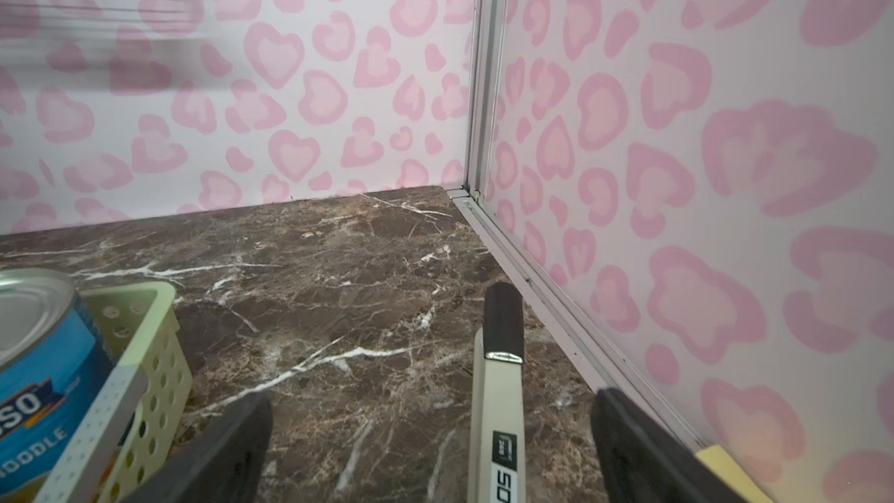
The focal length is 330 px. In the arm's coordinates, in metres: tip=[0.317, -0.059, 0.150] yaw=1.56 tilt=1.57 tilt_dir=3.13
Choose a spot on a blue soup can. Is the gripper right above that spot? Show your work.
Blue soup can: pixel (32, 352)
Going straight down, the gripper lands: below the image
Error right in the image ≈ -0.167 m
Error up in the image ≈ 0.039 m
Image right, in the arm's axes = (cos(yaw), sin(yaw)) = (cos(1.56), sin(1.56)) = (0.011, 1.000)
Image up, in the arm's axes = (-sin(yaw), cos(yaw)) = (-1.000, 0.011)
Move = error right × image right + error up × image up = -0.167 × (0.011, 1.000) + 0.039 × (-1.000, 0.011) = (-0.041, -0.167) m
Target = tip + move = (0.317, -0.059) + (-0.041, -0.167) = (0.276, -0.226) m
Distance to move = √((-0.041)² + (-0.167)²) = 0.172 m
Lined up (within 0.02 m)? 0.172 ≥ 0.02, so no
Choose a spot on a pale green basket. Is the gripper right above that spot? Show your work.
Pale green basket: pixel (131, 309)
Going straight down, the gripper lands: below the image
Error right in the image ≈ -0.194 m
Error up in the image ≈ 0.107 m
Image right, in the arm's axes = (cos(yaw), sin(yaw)) = (cos(1.56), sin(1.56)) = (0.011, 1.000)
Image up, in the arm's axes = (-sin(yaw), cos(yaw)) = (-1.000, 0.011)
Move = error right × image right + error up × image up = -0.194 × (0.011, 1.000) + 0.107 × (-1.000, 0.011) = (-0.109, -0.193) m
Target = tip + move = (0.317, -0.059) + (-0.109, -0.193) = (0.208, -0.252) m
Distance to move = √((-0.109)² + (-0.193)²) = 0.222 m
Lined up (within 0.02 m)? 0.222 ≥ 0.02, so no
